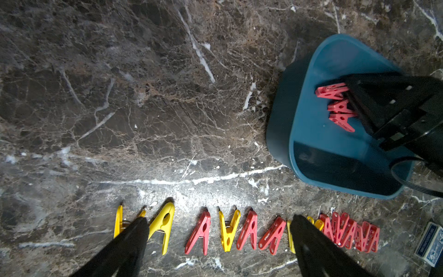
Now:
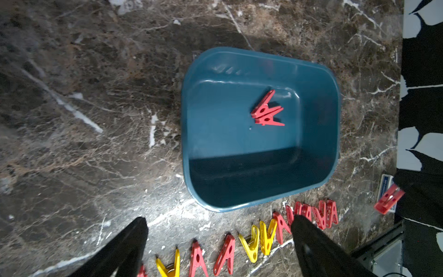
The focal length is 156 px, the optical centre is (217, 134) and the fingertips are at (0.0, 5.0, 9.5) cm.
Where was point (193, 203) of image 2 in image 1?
[260, 173]
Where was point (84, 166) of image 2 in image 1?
[193, 106]
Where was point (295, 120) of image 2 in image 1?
[364, 133]
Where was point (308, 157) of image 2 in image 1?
[368, 170]
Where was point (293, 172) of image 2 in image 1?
[351, 179]
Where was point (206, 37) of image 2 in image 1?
[312, 29]
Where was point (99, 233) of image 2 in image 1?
[186, 168]
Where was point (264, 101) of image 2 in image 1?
[345, 102]
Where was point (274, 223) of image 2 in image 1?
[320, 224]
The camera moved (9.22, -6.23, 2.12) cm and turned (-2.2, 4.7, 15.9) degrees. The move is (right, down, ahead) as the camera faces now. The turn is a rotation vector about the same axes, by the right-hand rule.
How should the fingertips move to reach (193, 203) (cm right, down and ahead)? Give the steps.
Match in image 1: (260, 173)
Lens distortion: small
Without the rotation = (260, 173) rotated by (2.2, -4.7, -15.9) degrees = (254, 155)
Disparity in x = 254 − 193 = 61 px
Pixels from centre = 254 − 217 = 37 px
Depth = (focal length × move right − pixels from centre × move ahead) / disparity = (156 × 9.22 − 37 × 2.12) / 61 = (1438.32 − 78.44) / 61 = 1359.88 / 61 = 22.3 cm
Right of the camera ≈ -3.4 cm
Down from the camera ≈ 9.2 cm
Offset = (right, down, depth) − fingertips = (-3.4, 9.2, 22.3) − (0.0, 5.0, 9.5) = (-3.4, 4.2, 12.8) cm
Would the fingertips close on that exact spot? no
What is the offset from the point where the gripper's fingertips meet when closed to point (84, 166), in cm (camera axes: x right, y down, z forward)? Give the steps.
Match in image 1: (193, 106)
Lens distortion: small
Without the rotation = (193, 106) rotated by (2.2, -4.7, -15.9) degrees = (172, 109)
Disparity in x = 172 − 84 = 88 px
Pixels from centre = 172 − 217 = -45 px
Depth = (focal length × move right − pixels from centre × move ahead) / disparity = (156 × 9.22 − (-45) × 2.12) / 88 = (1438.32 − (-95.4)) / 88 = 1533.72 / 88 = 17.4 cm
Right of the camera ≈ -14.9 cm
Down from the camera ≈ 3.4 cm
Offset = (right, down, depth) − fingertips = (-14.9, 3.4, 17.4) − (0.0, 5.0, 9.5) = (-14.9, -1.6, 7.9) cm
Would the fingertips close on that exact spot? no
